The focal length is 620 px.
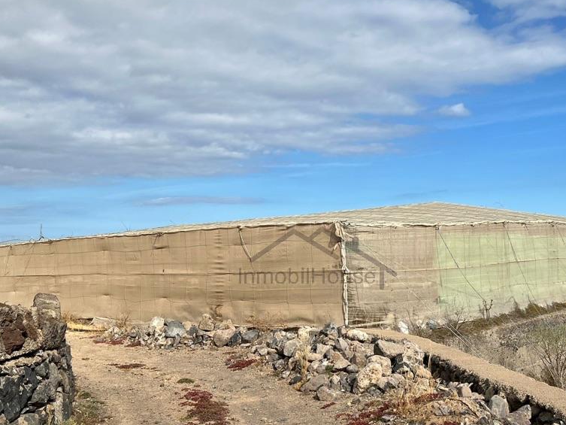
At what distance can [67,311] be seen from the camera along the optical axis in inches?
675

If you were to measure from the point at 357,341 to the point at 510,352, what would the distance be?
457cm

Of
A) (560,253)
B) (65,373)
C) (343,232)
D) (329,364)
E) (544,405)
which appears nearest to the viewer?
(544,405)

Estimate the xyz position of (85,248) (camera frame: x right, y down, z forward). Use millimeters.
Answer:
(-5244, 986, 16821)

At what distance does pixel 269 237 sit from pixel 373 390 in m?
5.19

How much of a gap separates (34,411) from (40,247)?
12756 millimetres

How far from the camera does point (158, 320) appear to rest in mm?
13454

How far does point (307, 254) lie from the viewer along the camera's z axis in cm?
1186

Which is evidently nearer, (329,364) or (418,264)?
(329,364)

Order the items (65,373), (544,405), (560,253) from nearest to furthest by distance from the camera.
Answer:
1. (544,405)
2. (65,373)
3. (560,253)

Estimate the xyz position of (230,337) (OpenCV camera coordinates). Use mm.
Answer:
(-1026, 2450, 12078)

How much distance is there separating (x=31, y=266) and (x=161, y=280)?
5.87m

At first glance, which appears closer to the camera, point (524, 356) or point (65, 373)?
point (65, 373)

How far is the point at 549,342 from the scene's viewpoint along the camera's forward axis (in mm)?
11099

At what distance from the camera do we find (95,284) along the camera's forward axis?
1651cm

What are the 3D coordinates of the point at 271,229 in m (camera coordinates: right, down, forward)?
(-0.22, 0.34, 12.49)

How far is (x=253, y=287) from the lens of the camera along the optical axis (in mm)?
12756

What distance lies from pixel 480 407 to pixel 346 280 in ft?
16.8

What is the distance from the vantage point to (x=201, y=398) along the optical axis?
8.46m

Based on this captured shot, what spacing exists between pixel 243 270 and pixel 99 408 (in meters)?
5.43

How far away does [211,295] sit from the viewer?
534 inches

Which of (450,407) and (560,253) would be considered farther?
(560,253)

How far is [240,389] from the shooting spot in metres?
9.05
